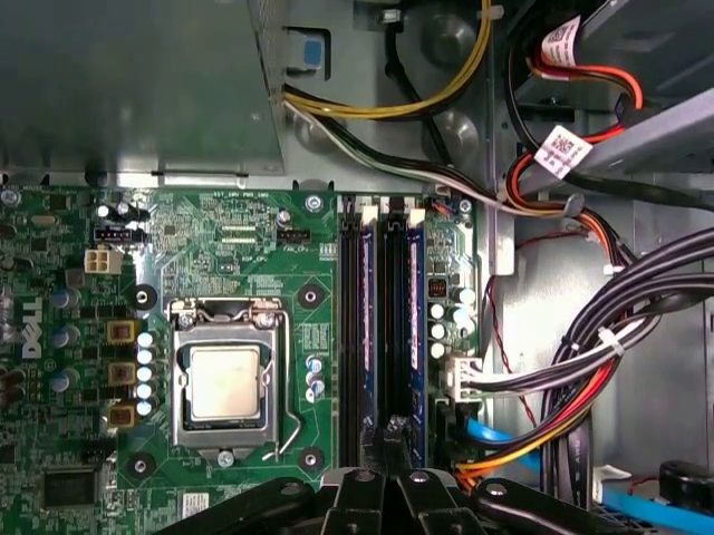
[request] Which has more distance from the camera: the processor socket at [225, 382] or point [88, 90]?
(a) the processor socket at [225, 382]
(b) point [88, 90]
[reply] a
[request] Camera-to-point [358, 285] range?
(a) 8.0 inches
(b) 12.7 inches
(c) 20.2 inches
[reply] a
[request] For the log: distance between point [88, 90] and point [0, 211]?
(a) 10.9 inches
(b) 6.9 inches
(c) 4.4 inches
[reply] c
[request] Measure point [83, 473] to the processor socket at [225, 382], straight line.
(a) 1.3 inches
(b) 2.9 inches
[reply] b
[request] Work out how far point [38, 216] is from the camera's viewpoint.
(a) 4.5 inches
(b) 1.6 inches
(c) 2.7 inches
(d) 7.5 inches
[reply] d
[request] From the camera, how far is point [0, 211]?
(a) 4.0 inches
(b) 2.1 inches
(c) 14.3 inches
(d) 7.5 inches
[reply] d
[request] Ranking point [497, 30] and point [83, 473] by distance from the camera, which comes out farther?
(a) point [83, 473]
(b) point [497, 30]
[reply] b
[request] Not the pixel distance, the real one: how far is point [497, 30] from point [300, 242]?
(a) 5.9 inches
(b) 24.1 inches
(c) 11.9 inches
(d) 2.9 inches
[reply] a
